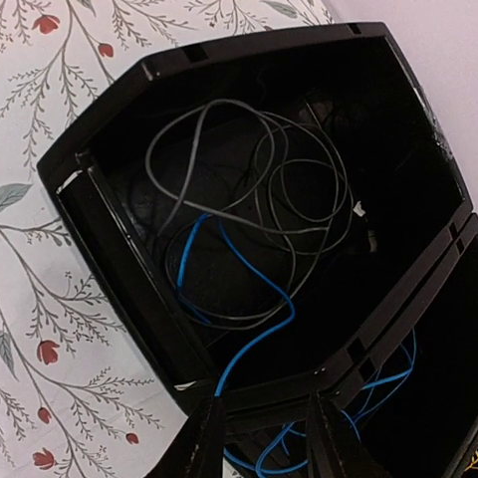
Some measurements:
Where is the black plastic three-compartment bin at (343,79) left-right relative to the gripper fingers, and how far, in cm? right by 5.1
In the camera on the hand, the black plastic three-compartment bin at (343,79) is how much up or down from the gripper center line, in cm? up by 9.4
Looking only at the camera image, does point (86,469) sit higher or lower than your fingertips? lower
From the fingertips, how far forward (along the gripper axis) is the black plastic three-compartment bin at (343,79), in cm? 14.9
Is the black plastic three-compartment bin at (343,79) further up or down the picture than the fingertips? up
